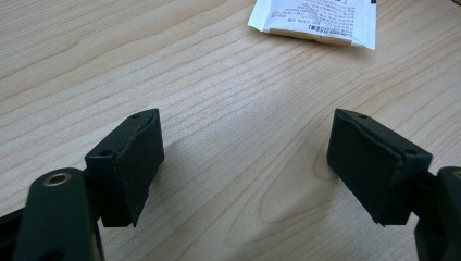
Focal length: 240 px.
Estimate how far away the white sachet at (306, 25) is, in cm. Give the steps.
Actual size ≈ 6.9 cm
Opposite edges: (248, 25), (375, 25)
Size in pixels = 375 - 248 = 127 px
Depth = focal length · actual size / size in pixels = 240 · 6.9 / 127 = 13.0 cm
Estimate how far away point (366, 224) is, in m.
0.092
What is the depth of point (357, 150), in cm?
7.3
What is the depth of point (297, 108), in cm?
11.4
